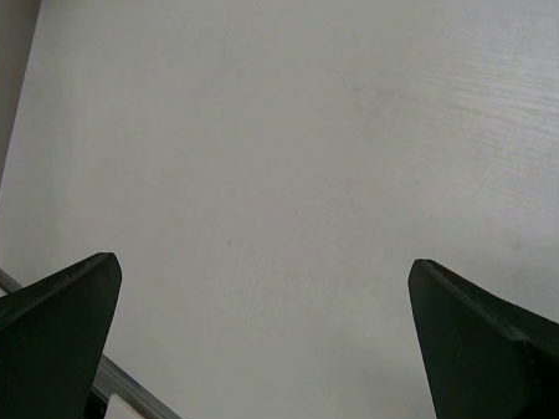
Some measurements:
- Pixel x=349, y=326 or pixel x=18, y=284: which one is farther away from the camera?
a: pixel x=349, y=326
b: pixel x=18, y=284
- b
- How far are pixel x=18, y=284 and pixel x=16, y=343 from each other?
a: 1.273m
b: 0.720m
- b
- For this image, determine the depth of pixel x=236, y=40.
a: 0.340m
b: 0.745m
c: 0.503m
- c
